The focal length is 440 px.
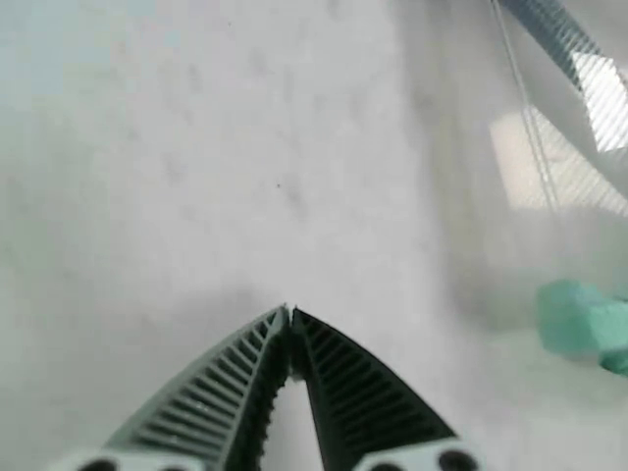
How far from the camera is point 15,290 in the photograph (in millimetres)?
170

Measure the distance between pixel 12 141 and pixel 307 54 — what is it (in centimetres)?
12.6

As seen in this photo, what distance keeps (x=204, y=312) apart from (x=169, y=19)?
0.408 feet

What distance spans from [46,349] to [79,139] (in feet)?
0.272

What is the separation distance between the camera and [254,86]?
0.181m

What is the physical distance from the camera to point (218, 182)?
0.174 metres

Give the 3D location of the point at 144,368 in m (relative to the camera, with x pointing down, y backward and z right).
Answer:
(0.048, -0.161, -0.062)

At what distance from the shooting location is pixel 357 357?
10.8 centimetres

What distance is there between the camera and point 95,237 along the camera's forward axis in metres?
0.172

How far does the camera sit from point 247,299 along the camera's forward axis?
165 millimetres

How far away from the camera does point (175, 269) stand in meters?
0.168

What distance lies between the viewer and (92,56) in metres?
0.188

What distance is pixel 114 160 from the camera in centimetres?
17.8

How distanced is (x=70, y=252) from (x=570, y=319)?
0.183 metres

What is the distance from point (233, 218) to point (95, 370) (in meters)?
0.074

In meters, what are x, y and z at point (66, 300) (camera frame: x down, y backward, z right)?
(0.024, -0.168, -0.094)

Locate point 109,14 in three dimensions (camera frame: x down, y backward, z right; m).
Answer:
(-0.095, -0.190, -0.088)

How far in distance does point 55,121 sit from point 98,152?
2.4 cm
